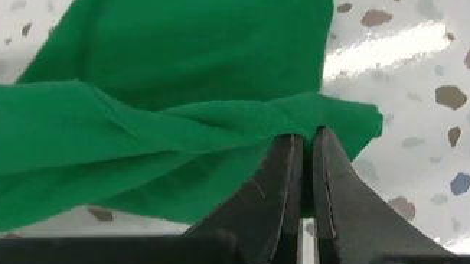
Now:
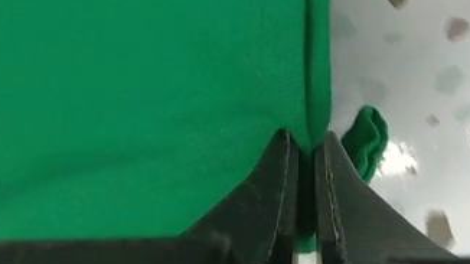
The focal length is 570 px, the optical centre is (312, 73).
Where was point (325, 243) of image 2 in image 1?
on the gripper
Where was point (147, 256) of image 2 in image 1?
on the gripper
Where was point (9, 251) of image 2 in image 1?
on the gripper
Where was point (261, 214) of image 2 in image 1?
on the gripper
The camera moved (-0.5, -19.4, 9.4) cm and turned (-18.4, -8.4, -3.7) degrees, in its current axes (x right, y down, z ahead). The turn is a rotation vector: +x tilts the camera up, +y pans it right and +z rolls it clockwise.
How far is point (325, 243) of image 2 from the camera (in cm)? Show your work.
Same point in image 1: it moves with the camera, so can't triangulate
Estimated depth ≈ 7.7 cm
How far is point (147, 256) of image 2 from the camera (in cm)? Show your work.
Same point in image 1: it moves with the camera, so can't triangulate
Estimated depth ≈ 3.4 cm
